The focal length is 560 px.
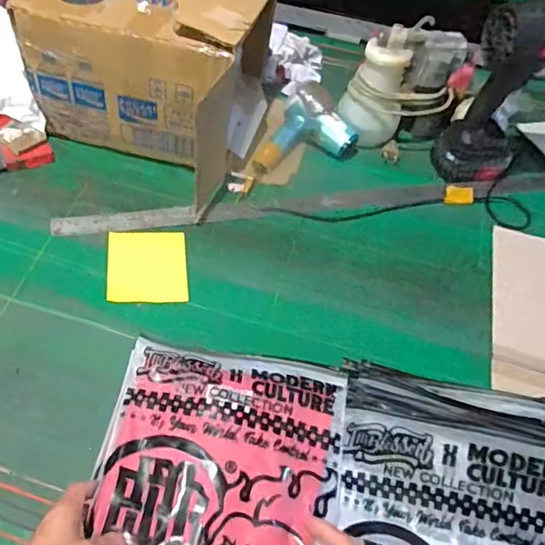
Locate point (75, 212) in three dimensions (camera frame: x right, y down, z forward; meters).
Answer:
(-0.313, -0.095, 0.848)

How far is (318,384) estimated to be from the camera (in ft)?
2.105

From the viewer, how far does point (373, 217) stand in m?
0.928

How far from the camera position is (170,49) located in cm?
76.5

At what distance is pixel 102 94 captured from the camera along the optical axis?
2.766 feet

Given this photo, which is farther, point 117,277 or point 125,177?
point 125,177

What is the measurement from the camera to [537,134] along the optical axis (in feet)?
3.680

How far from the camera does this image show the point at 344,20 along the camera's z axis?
1301 millimetres

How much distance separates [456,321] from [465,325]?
12 mm

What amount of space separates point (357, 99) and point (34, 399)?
72.5 centimetres

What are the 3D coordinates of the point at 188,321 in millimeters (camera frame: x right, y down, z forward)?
(-117, 66, 750)

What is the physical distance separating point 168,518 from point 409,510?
27.0cm

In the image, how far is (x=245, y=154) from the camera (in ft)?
3.188

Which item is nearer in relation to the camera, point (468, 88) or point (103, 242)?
point (103, 242)

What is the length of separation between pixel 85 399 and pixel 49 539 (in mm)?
233

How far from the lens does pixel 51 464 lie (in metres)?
0.612

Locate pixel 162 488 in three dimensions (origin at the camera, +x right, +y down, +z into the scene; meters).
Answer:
(-0.109, 0.212, 0.531)

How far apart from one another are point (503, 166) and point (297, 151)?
13.25 inches

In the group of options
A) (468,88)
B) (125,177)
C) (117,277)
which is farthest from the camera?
(468,88)

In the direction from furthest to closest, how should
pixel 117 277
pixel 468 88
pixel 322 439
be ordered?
pixel 468 88 → pixel 117 277 → pixel 322 439

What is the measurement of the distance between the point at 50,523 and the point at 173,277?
40.5 centimetres

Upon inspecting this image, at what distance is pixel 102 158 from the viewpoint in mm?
912

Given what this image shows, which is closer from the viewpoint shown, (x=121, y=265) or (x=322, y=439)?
(x=322, y=439)
